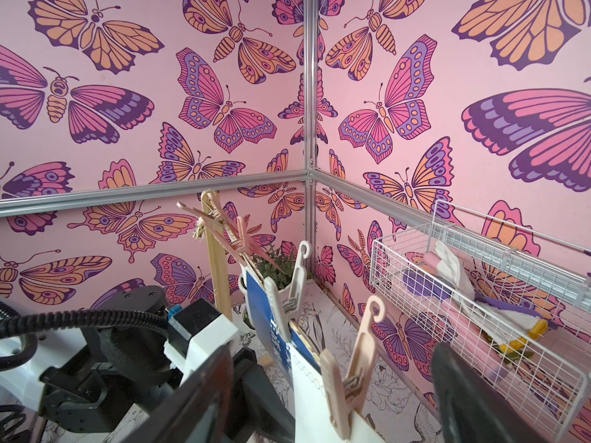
I want to point straight at the pink clothespin at x=346, y=391. In my camera view, up or down? down
The pink clothespin at x=346, y=391 — depth? Spell it out. fourteen centimetres
